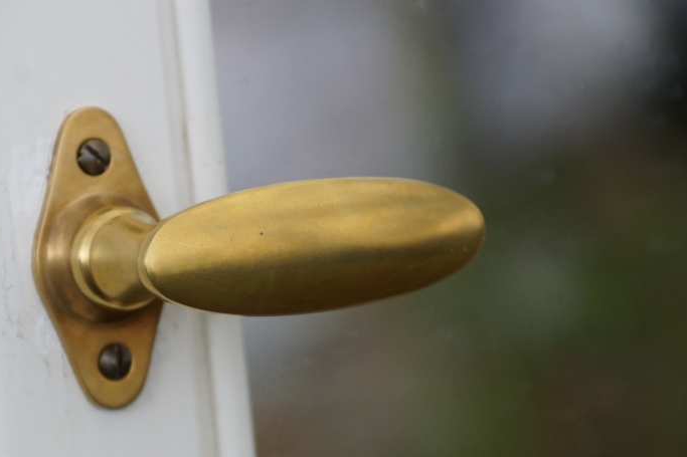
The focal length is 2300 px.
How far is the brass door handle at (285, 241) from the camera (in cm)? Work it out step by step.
Edges: (53, 153), (478, 253)
Real size ~ 8.3 cm
Size in the image = sqrt((478 - 53)**2 + (253 - 153)**2) = 437 px
Distance from the camera = focal length * real size / size in the image = 2300 * 8.3 / 437 = 43.7 cm
